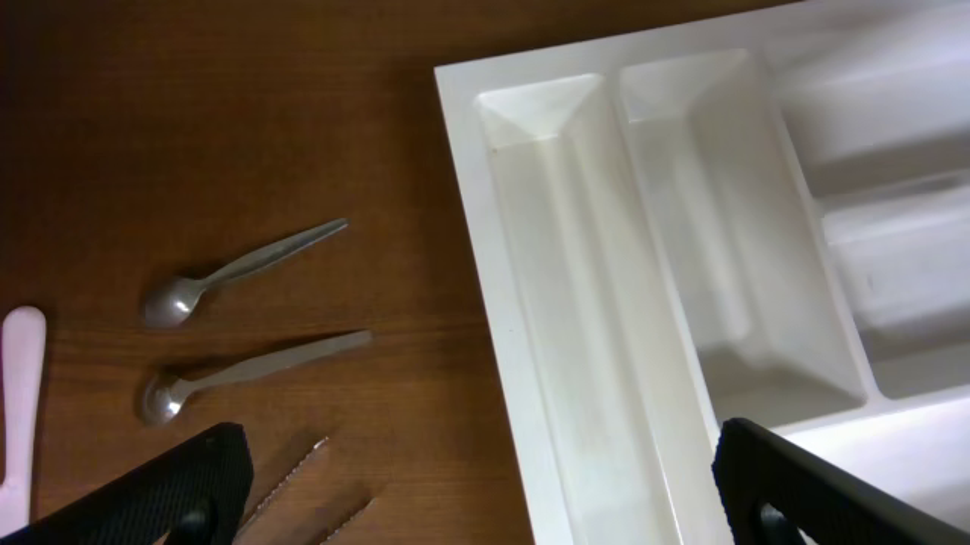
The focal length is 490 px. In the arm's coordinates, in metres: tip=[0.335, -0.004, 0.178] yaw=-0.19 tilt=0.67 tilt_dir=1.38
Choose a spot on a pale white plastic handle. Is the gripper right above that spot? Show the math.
Pale white plastic handle: pixel (25, 324)
Spot straight below the gripper: (484, 404)
Offset right in the image ≈ -0.261 m
Offset up in the image ≈ 0.042 m
Image right, in the arm's axes = (cos(yaw), sin(yaw)) = (cos(-0.19), sin(-0.19)) = (0.982, -0.189)
Image up, in the arm's axes = (-sin(yaw), cos(yaw)) = (0.189, 0.982)
Move = offset right × image right + offset up × image up = -0.261 × (0.982, -0.189) + 0.042 × (0.189, 0.982) = (-0.248, 0.091) m
New position = tip + move = (0.335, -0.004) + (-0.248, 0.091) = (0.087, 0.087) m
Distance to move = √((-0.248)² + 0.091²) = 0.264 m
Lined up (within 0.02 m)? 0.264 ≥ 0.02, so no
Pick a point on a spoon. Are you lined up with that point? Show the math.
Spoon: pixel (170, 303)
Spot straight below the gripper: (484, 404)
Offset right in the image ≈ -0.179 m
Offset up in the image ≈ 0.054 m
Image right, in the arm's axes = (cos(yaw), sin(yaw)) = (cos(-0.19), sin(-0.19)) = (0.982, -0.189)
Image up, in the arm's axes = (-sin(yaw), cos(yaw)) = (0.189, 0.982)
Move = offset right × image right + offset up × image up = -0.179 × (0.982, -0.189) + 0.054 × (0.189, 0.982) = (-0.166, 0.087) m
New position = tip + move = (0.335, -0.004) + (-0.166, 0.087) = (0.169, 0.083) m
Distance to move = √((-0.166)² + 0.087²) = 0.187 m
Lined up (within 0.02 m)? 0.187 ≥ 0.02, so no
